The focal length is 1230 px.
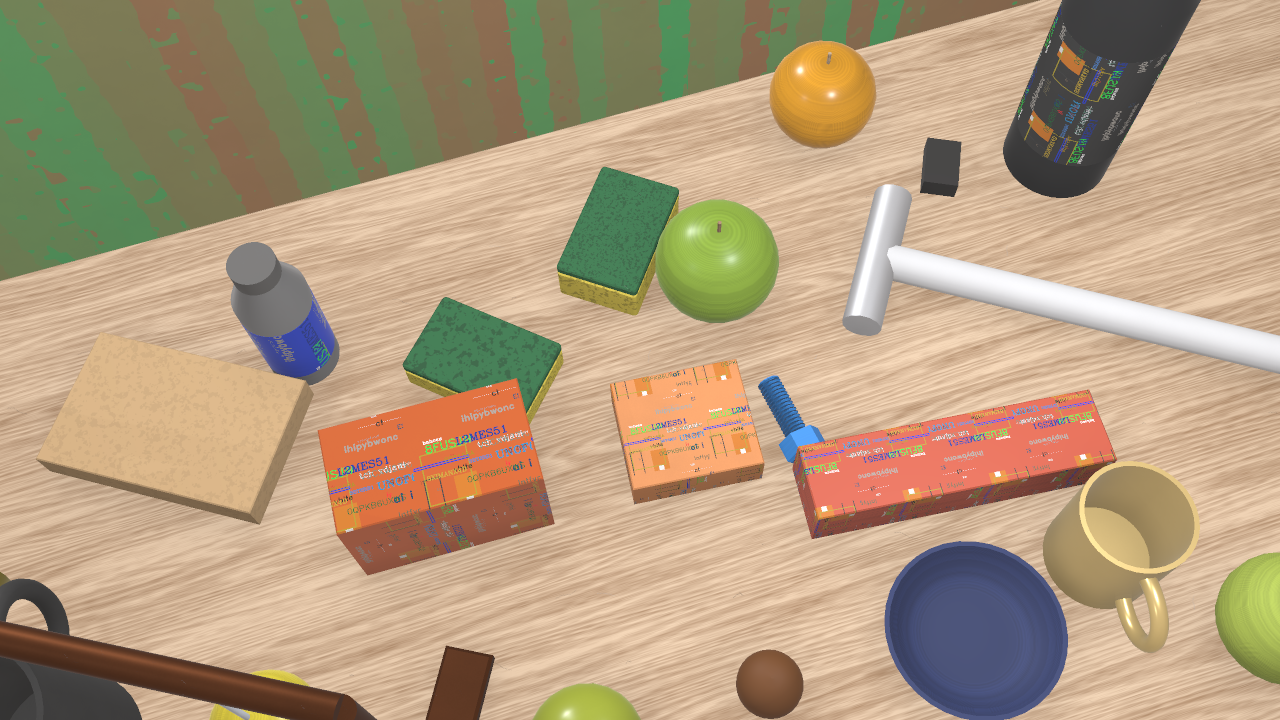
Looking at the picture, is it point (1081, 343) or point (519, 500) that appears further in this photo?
point (1081, 343)

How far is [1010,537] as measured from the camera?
78.7 centimetres

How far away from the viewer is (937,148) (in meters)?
0.90

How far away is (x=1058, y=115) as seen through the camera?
2.717ft

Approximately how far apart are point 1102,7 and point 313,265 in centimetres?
55.2

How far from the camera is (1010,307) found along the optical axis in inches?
33.38

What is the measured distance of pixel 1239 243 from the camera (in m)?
0.88

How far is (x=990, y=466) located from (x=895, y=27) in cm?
67.9

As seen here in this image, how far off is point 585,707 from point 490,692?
0.09 meters

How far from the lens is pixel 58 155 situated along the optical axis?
3.554 feet

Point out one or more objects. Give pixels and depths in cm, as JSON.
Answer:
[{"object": "mug", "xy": [1132, 533], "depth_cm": 78.3}]

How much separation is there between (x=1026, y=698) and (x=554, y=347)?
36.6 centimetres

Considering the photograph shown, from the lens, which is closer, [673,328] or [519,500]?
[519,500]

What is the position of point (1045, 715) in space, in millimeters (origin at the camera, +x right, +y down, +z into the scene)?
(243, 213, 738)

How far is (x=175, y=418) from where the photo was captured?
0.81m

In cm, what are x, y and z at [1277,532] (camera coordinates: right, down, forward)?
(40.6, 11.0, 78.6)

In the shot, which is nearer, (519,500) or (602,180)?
(519,500)

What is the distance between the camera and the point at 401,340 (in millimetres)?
858
